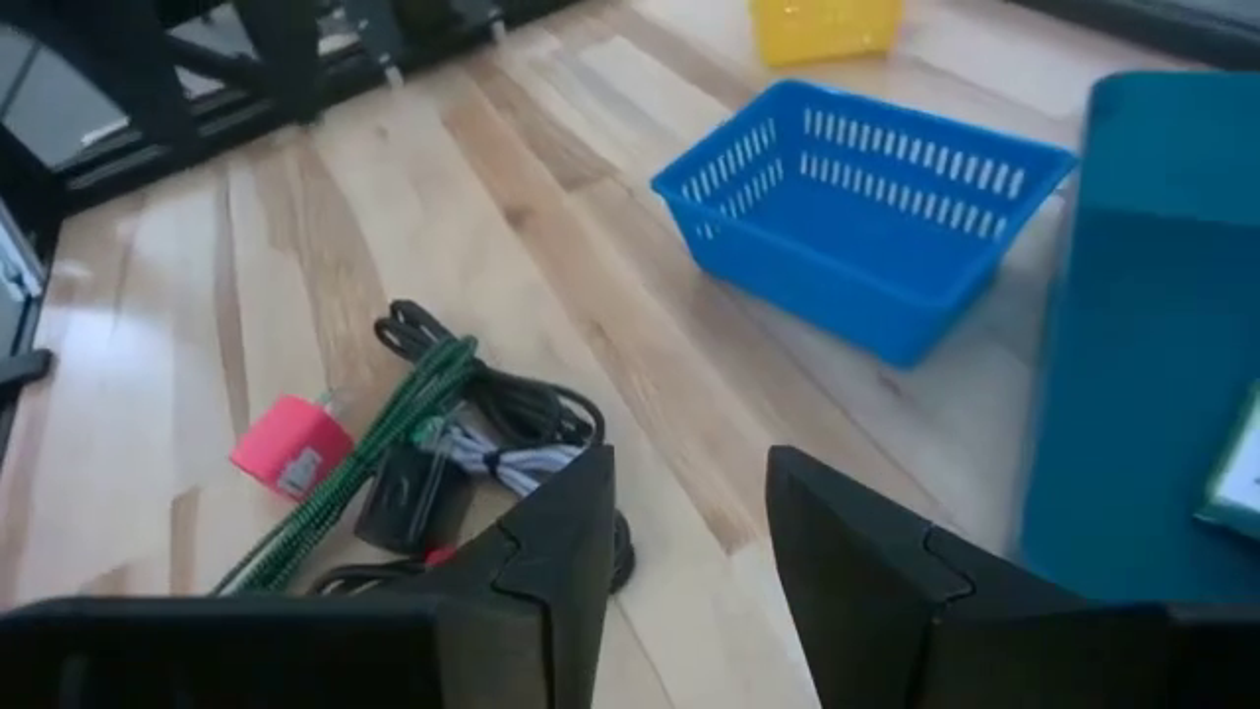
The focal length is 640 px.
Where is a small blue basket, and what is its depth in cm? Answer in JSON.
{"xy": [851, 199], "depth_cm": 35.8}
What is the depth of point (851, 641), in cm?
7.5
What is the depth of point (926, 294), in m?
0.31
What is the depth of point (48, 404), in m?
0.39
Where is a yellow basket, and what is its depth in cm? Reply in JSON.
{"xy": [812, 30], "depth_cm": 44.8}
